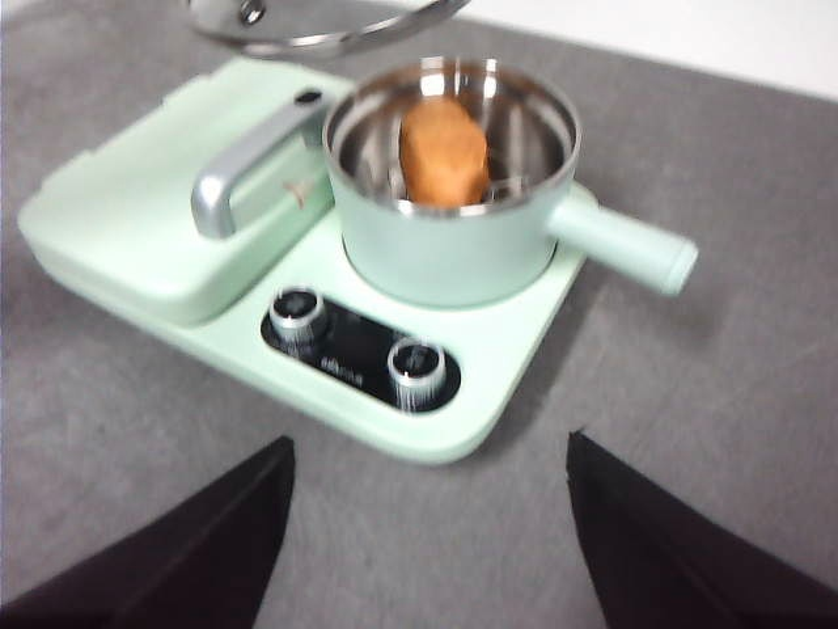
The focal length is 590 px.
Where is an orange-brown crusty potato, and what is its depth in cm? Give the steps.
Location: (443, 150)
Endpoints: (401, 155), (486, 150)
Apparent size = √((486 - 401)² + (155 - 150)²) = 85 px
Real size ≈ 5.2 cm
Distance = focal length · real size / apparent size = 590 · 5.2 / 85 = 36.1 cm
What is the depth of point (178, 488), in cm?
36.8
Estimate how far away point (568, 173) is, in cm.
33.9
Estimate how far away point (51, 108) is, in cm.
63.6
